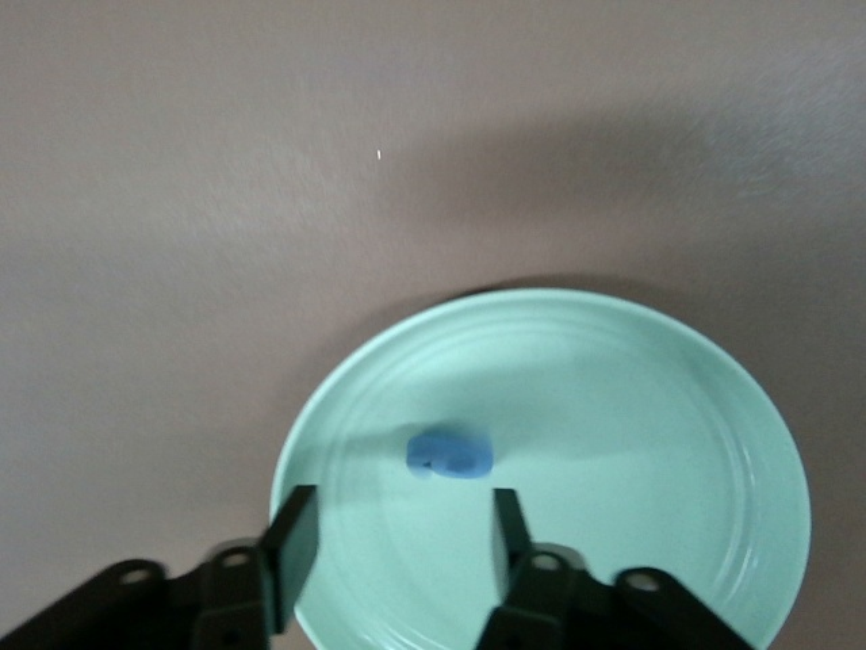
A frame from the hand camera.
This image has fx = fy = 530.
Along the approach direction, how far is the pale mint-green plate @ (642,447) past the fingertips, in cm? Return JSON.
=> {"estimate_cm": 4.4}
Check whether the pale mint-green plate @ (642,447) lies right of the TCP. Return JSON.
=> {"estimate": true}
